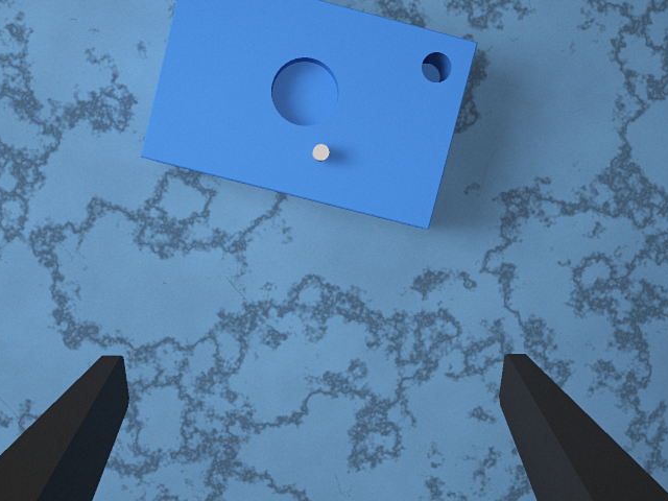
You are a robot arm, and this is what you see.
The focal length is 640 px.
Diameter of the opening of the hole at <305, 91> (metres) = 0.027
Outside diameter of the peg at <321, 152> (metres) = 0.006
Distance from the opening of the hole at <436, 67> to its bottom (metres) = 0.021
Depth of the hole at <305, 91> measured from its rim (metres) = 0.008
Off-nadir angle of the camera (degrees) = 5
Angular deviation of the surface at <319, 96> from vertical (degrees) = 90
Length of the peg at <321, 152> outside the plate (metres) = 0.008
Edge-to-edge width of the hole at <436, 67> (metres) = 0.012
